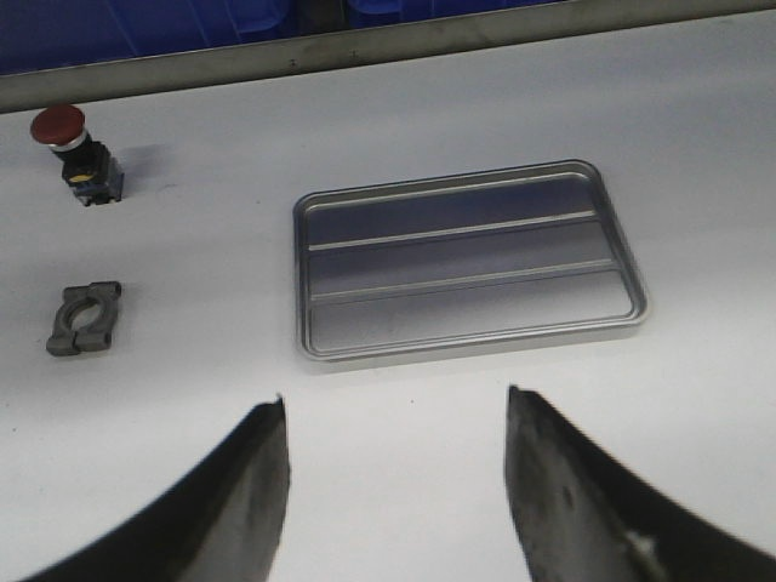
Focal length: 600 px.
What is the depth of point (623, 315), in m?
0.390
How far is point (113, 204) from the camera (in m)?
0.483
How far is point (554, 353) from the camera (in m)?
0.384
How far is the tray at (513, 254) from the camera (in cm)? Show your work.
Physical span ≈ 23.2 cm
Opposite edges: (297, 278), (625, 240)
Span in pixels = √((625 - 297)² + (278 - 240)²) = 330 px
Depth = focal length · physical span / span in pixels = 600 · 23.2 / 330 = 42.2 cm
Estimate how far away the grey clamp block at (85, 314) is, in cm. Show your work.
Physical span ≈ 5.1 cm
Opposite edges: (76, 353), (93, 282)
Span in pixels = √((93 - 76)² + (353 - 282)²) = 73 px
Depth = focal length · physical span / span in pixels = 600 · 5.1 / 73 = 41.9 cm
